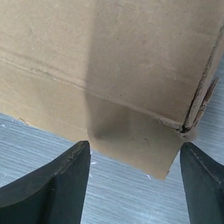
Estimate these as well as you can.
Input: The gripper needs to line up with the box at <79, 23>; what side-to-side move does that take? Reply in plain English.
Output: Should be 2.6 cm left.
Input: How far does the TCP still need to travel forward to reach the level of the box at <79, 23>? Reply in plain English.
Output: Approximately 3.6 cm.
